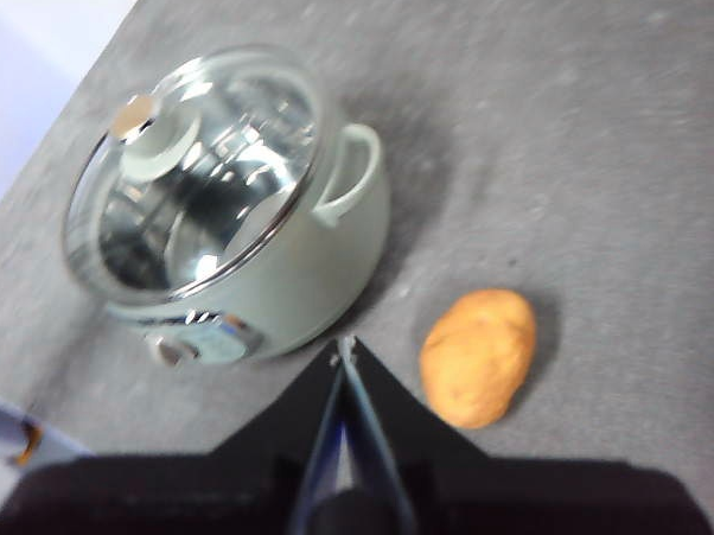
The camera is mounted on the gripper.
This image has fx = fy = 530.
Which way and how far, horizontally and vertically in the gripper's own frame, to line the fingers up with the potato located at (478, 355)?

right: 82mm, then down: 106mm

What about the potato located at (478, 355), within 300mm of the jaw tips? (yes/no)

yes

